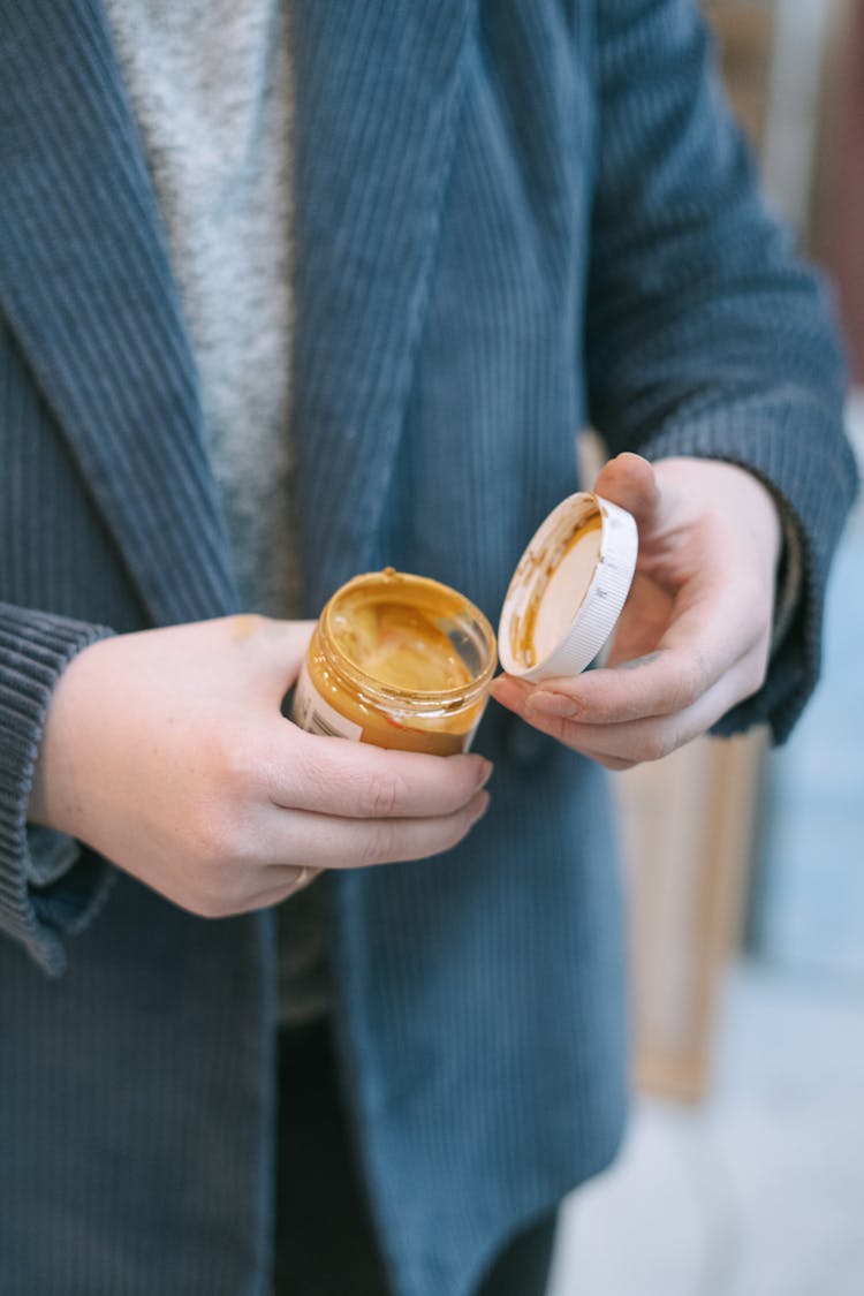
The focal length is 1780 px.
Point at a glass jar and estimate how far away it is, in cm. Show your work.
Position in the image: (398, 666)
Edge pixels: (300, 676), (497, 656)
Size in the image = √((497 - 300)² + (676 - 656)²) = 198 px
Physical size ≈ 6.1 cm
Distance = focal length · physical size / size in the image = 1780 · 6.1 / 198 = 54.8 cm
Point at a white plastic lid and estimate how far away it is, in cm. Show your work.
Position in the image: (568, 589)
Edge pixels: (527, 680), (609, 501)
Size in the image = √((609 - 527)² + (680 - 501)²) = 197 px
Physical size ≈ 6.1 cm
Distance = focal length · physical size / size in the image = 1780 · 6.1 / 197 = 55.1 cm
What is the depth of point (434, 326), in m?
0.611
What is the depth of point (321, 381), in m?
0.595
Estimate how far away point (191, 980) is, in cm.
63.5
